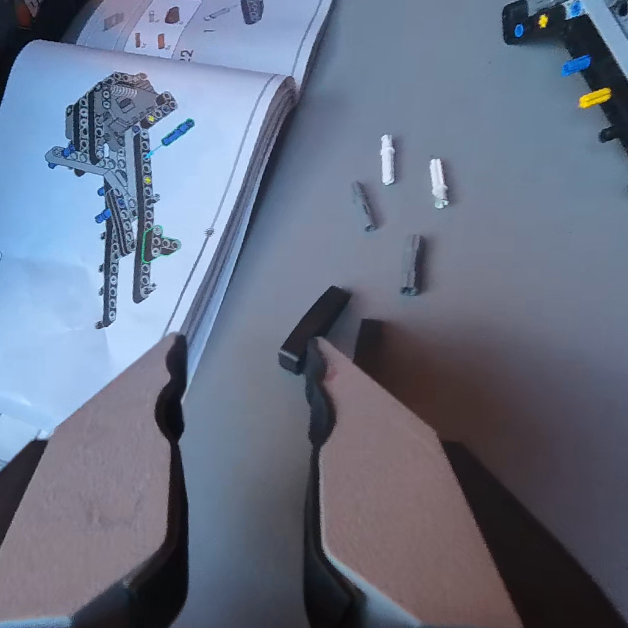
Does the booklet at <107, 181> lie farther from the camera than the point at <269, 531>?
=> yes
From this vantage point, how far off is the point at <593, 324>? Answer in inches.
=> 7.7
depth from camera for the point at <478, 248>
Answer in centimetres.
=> 21.3
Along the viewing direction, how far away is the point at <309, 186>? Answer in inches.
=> 9.1
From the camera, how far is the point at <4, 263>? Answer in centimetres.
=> 21.0
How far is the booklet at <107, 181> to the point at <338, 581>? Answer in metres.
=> 0.200
